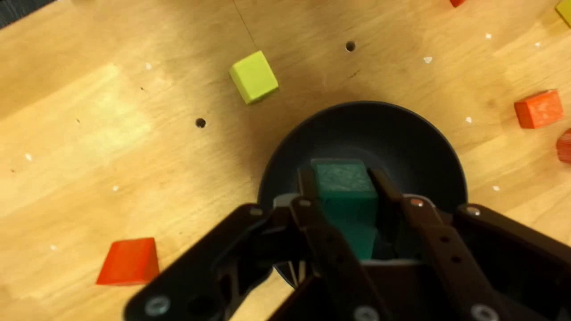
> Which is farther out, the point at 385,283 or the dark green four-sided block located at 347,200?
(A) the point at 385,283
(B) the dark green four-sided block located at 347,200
B
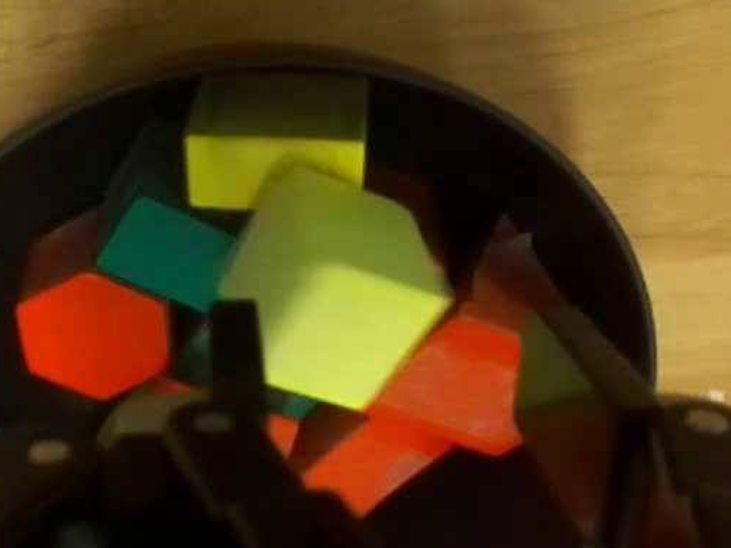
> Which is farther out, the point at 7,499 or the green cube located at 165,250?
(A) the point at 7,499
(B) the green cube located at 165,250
B
